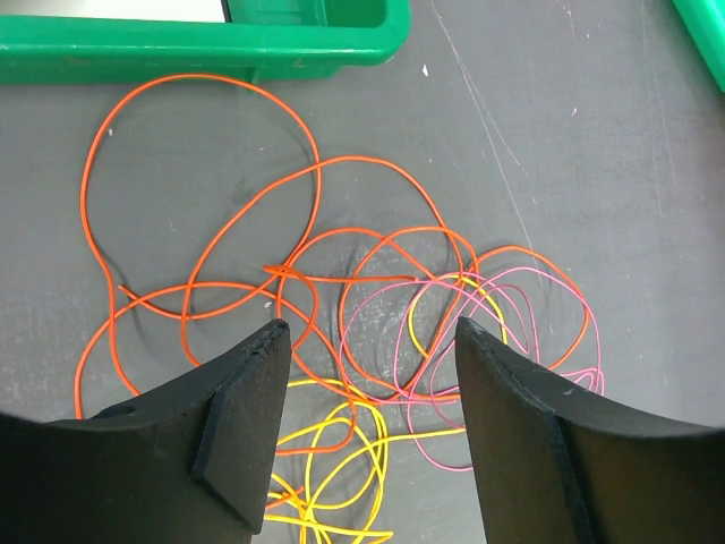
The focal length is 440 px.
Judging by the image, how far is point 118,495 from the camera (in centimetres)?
5.6

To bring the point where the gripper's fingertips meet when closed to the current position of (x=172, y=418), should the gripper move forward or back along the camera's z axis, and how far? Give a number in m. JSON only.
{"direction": "back", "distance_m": 0.083}

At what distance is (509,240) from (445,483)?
0.152m

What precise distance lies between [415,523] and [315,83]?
0.252 m

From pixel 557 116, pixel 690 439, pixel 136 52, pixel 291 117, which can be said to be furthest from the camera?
pixel 557 116

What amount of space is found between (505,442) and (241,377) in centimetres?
5.7

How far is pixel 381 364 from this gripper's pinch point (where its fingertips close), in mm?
103

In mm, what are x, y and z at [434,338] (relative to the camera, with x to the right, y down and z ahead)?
(39, 38, 258)

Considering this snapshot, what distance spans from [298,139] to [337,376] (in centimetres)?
12.6

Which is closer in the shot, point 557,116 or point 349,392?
point 349,392

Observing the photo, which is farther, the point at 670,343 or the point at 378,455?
the point at 670,343

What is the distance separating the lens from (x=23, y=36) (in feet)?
0.446

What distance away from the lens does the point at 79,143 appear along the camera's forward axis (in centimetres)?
19.4

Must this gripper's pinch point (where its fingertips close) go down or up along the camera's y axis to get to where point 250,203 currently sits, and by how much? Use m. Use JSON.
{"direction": "up", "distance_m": 0.053}

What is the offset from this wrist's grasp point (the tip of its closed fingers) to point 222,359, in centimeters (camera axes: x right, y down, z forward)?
(-3.6, 0.2, -4.4)

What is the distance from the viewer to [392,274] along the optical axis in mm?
249

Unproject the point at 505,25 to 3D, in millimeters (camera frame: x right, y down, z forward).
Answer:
(86, -155, 276)

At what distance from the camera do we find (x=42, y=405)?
18.9 cm

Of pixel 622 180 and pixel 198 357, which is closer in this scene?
pixel 198 357

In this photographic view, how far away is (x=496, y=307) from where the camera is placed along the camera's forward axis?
0.897ft

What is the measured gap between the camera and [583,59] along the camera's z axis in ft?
0.980

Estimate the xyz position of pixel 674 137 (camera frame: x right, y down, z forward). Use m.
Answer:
(0.232, -0.102, 0.332)

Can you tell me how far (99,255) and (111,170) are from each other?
0.039m

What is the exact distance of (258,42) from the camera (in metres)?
0.161

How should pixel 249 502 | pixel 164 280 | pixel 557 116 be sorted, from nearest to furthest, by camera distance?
pixel 249 502, pixel 164 280, pixel 557 116

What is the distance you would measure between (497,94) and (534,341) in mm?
158

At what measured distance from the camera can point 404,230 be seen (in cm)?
25.1
